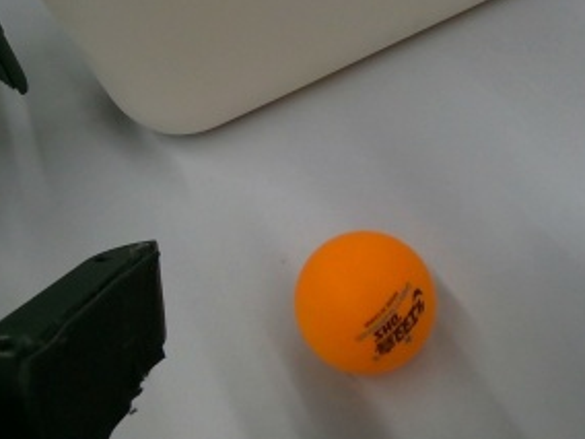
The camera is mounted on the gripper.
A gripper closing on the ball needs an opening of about 3.8 centimeters.
